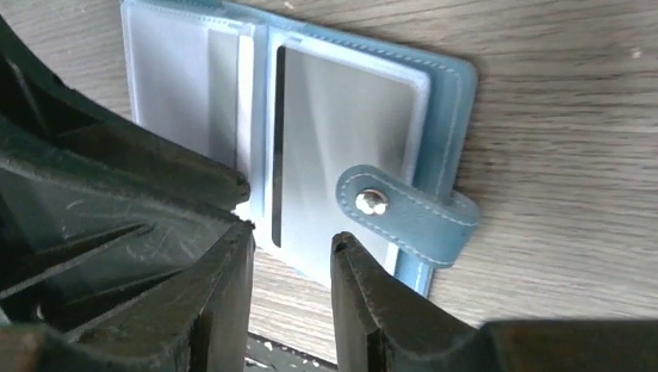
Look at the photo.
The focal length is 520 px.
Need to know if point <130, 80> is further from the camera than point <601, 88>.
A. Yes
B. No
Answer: A
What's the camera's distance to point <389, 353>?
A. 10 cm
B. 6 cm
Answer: B
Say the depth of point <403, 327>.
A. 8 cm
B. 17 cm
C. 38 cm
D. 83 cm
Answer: A
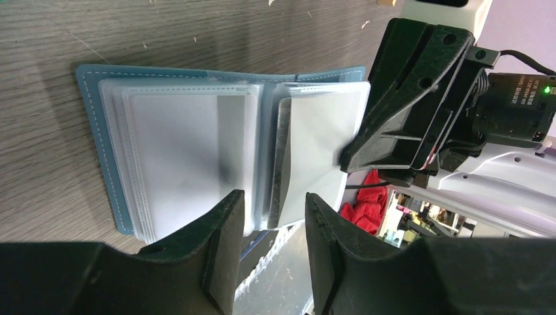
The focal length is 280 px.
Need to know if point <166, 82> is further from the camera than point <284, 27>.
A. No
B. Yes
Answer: A
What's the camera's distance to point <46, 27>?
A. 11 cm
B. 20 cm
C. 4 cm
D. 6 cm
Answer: A
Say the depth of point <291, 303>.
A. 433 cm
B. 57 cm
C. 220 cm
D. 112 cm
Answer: B
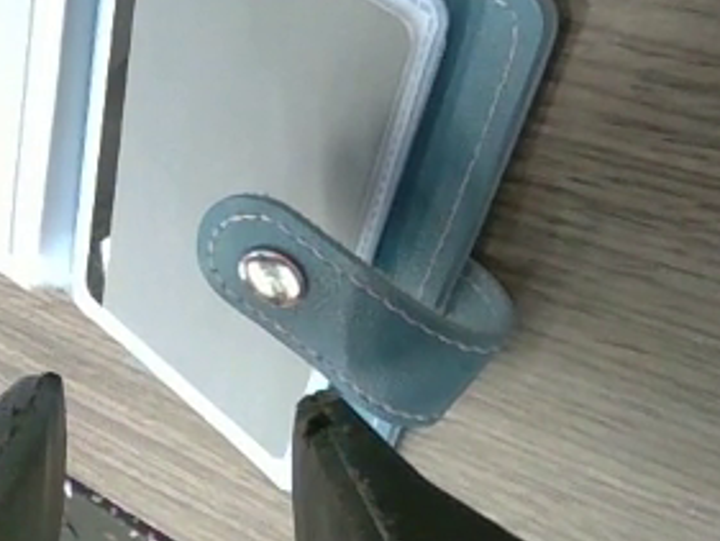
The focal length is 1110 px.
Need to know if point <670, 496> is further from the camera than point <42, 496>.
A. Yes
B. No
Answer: A
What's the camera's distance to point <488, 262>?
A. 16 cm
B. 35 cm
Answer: A
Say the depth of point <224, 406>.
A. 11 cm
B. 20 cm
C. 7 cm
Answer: B
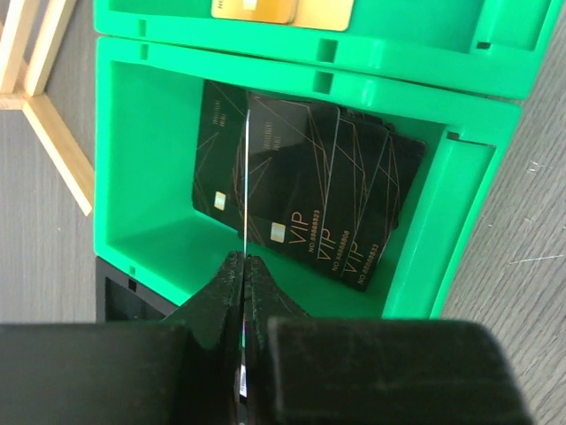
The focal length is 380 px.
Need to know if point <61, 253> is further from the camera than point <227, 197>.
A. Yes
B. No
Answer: A
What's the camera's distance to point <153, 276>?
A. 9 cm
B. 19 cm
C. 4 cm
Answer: B
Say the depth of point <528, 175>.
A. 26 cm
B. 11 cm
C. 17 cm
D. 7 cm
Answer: C
